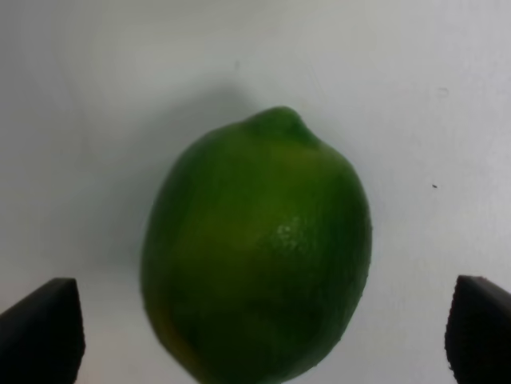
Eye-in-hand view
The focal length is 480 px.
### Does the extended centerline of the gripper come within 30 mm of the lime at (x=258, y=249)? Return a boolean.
true

